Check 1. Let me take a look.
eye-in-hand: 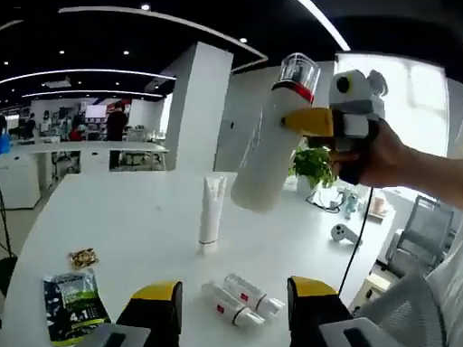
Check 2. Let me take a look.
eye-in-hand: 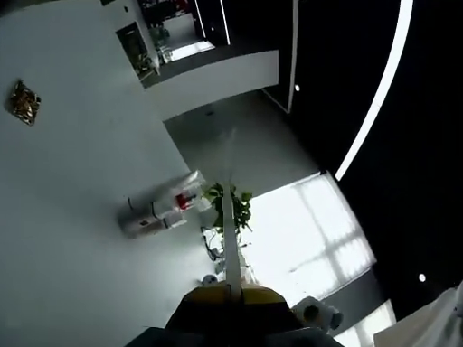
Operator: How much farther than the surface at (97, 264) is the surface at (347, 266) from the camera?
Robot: roughly 192.1 cm
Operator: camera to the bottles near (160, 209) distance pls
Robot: roughly 32.1 cm
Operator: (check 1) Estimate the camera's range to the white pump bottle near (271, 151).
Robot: roughly 17.2 cm
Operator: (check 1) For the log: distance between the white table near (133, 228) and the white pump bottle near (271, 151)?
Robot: roughly 44.7 cm
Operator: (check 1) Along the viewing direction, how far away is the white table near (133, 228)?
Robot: roughly 45.6 cm
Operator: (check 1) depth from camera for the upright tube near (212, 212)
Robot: roughly 40.0 cm
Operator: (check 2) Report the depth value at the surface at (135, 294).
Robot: roughly 24.5 cm
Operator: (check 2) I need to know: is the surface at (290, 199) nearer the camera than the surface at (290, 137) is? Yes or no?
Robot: yes
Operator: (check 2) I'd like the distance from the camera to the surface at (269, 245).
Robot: roughly 240.4 cm
